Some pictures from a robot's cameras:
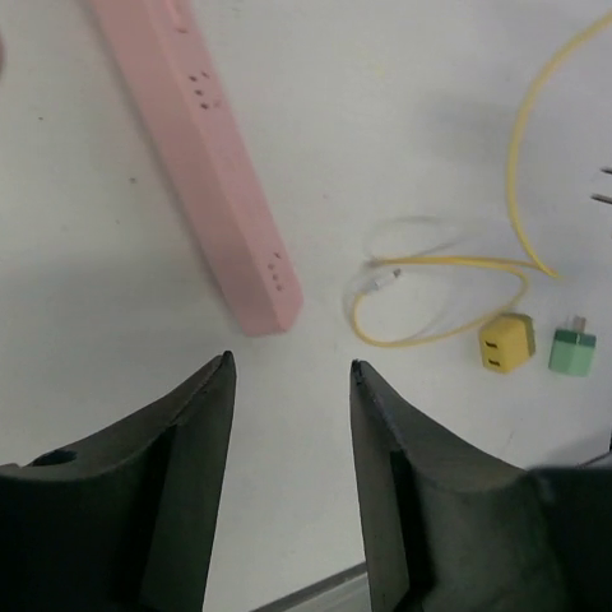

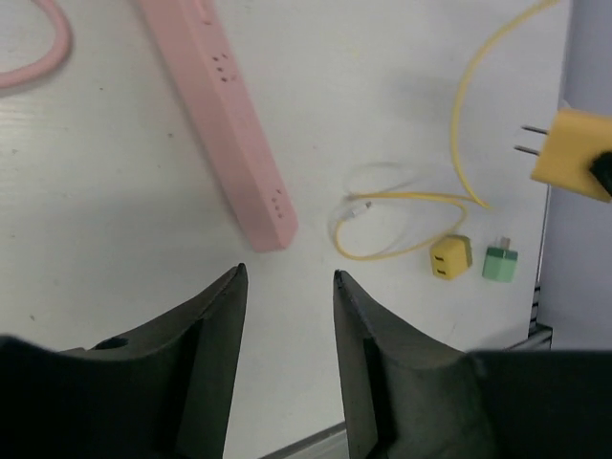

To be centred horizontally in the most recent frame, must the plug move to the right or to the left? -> Left
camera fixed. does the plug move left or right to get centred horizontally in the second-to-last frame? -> Left
